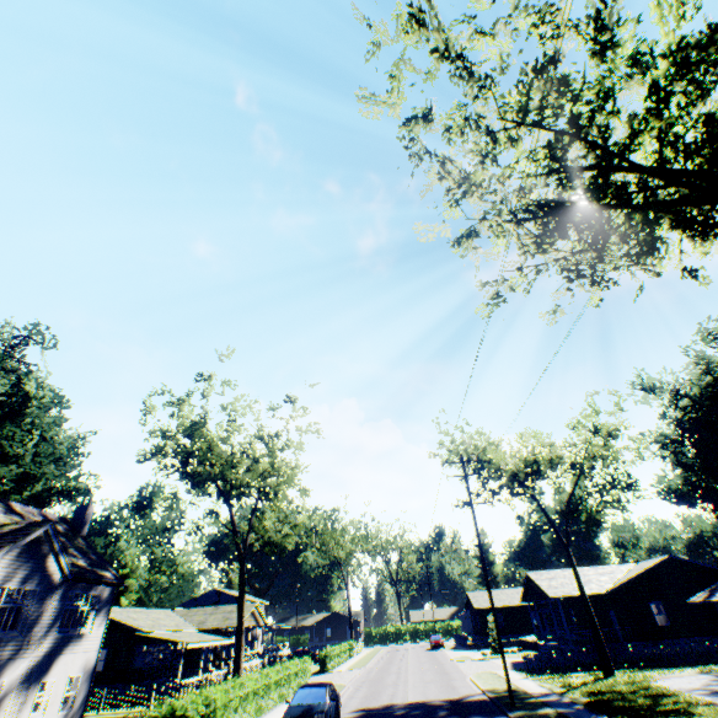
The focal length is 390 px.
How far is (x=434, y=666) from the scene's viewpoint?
3693 cm

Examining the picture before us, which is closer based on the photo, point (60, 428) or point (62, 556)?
point (62, 556)

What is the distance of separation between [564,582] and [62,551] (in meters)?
37.8

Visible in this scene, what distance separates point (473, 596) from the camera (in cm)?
5999

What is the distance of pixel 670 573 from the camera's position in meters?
32.8

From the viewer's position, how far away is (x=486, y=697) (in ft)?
71.3

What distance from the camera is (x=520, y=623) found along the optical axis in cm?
5540

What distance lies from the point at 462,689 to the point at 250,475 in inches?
802

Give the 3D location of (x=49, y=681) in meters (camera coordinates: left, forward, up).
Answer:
(15.93, 21.33, -16.63)

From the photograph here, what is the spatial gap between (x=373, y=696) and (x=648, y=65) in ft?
106

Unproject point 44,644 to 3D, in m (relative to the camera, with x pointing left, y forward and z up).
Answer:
(15.87, 20.86, -14.43)

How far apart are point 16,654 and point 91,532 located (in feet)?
211

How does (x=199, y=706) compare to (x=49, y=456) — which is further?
(x=49, y=456)

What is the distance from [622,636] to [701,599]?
582 inches

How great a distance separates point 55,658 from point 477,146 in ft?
100

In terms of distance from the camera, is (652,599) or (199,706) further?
(652,599)

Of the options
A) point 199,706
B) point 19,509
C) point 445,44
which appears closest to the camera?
point 445,44

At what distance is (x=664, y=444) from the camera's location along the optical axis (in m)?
41.7

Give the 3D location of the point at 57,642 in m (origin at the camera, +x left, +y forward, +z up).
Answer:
(15.78, 21.57, -14.80)

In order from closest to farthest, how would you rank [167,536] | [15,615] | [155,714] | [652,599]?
[155,714] < [15,615] < [652,599] < [167,536]

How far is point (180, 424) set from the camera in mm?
33545

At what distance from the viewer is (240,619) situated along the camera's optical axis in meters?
30.3

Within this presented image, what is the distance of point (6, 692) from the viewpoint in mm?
18767
